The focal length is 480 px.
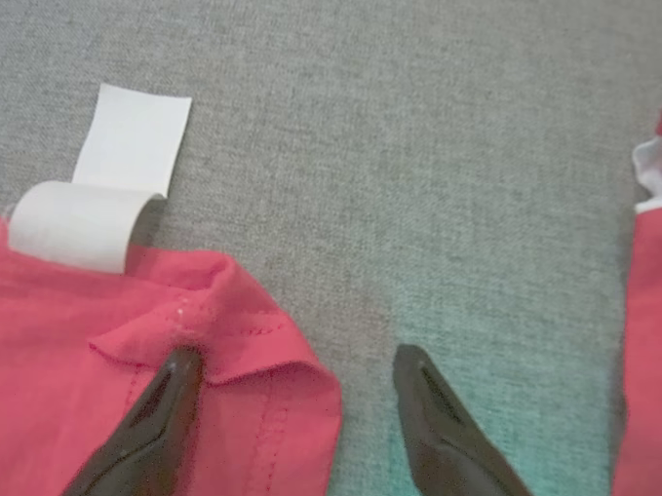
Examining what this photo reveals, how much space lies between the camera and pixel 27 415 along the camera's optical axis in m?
0.09

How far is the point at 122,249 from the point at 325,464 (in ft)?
0.21

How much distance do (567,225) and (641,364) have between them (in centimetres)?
3.9

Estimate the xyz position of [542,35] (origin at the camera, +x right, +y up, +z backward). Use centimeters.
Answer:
(6.7, 6.7, -16.9)

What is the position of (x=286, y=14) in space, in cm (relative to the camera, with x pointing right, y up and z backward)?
(-1.5, 7.3, -16.2)

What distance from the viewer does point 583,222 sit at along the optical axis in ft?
0.43

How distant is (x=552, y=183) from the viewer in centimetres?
13.7

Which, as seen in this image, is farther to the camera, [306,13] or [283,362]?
[306,13]

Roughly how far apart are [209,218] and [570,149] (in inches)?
3.99

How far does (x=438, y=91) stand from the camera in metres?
0.15

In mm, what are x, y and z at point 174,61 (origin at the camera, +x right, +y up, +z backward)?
(-46, 54, -146)

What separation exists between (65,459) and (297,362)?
0.05 m

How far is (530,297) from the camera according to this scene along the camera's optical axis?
12.0cm

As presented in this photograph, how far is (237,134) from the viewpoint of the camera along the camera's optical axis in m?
0.13

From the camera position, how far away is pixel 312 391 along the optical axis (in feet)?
0.33

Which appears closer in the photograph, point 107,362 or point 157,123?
point 107,362

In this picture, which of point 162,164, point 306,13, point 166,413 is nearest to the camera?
point 166,413

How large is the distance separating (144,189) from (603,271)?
11.7 cm

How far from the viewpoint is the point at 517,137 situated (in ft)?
0.47

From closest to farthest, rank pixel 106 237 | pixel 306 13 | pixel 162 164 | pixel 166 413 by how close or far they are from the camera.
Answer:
1. pixel 166 413
2. pixel 106 237
3. pixel 162 164
4. pixel 306 13

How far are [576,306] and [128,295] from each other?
106mm

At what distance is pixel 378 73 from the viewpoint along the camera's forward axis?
0.15 m
